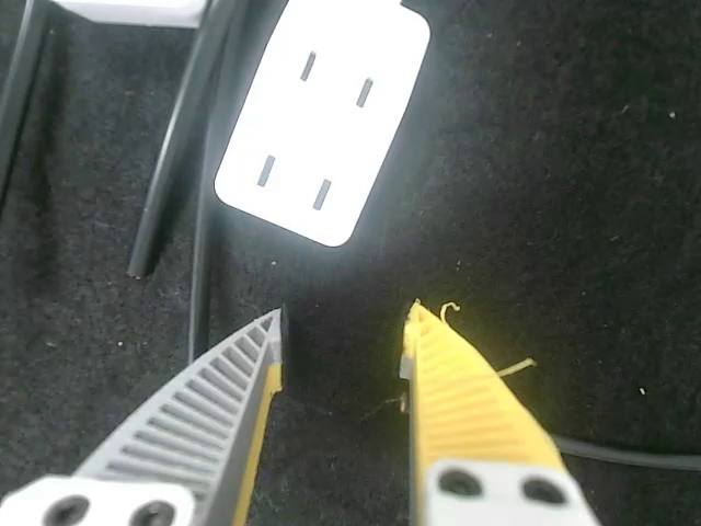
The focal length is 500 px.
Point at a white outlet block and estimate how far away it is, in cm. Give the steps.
Pixel: (323, 122)
Edge pixels: (254, 79), (393, 135)
Span in pixels = √((393 - 254)² + (135 - 79)²) = 150 px
Real span ≈ 2.9 cm
Distance = focal length · real span / span in pixels = 500 · 2.9 / 150 = 9.7 cm
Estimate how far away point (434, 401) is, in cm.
9.1
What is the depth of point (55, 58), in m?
0.115
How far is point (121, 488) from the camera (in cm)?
7.0
